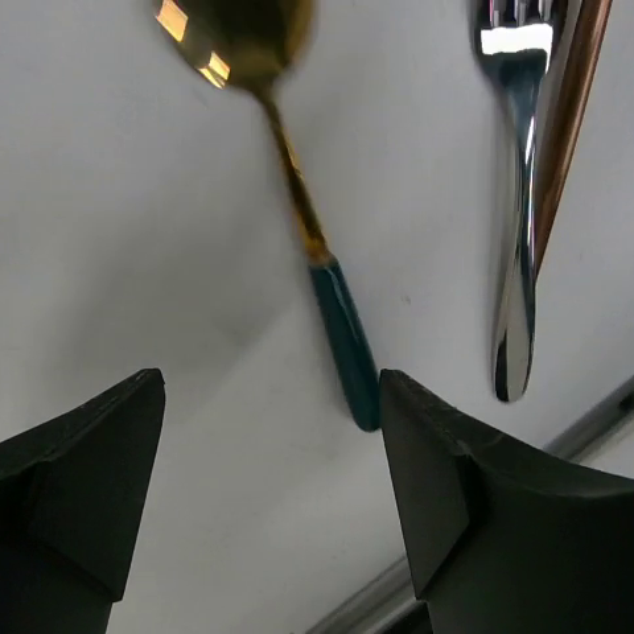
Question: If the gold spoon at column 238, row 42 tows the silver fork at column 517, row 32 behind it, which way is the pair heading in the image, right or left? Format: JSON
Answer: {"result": "left"}

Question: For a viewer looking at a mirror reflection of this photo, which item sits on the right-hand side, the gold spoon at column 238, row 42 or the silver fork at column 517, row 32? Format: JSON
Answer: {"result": "the gold spoon"}

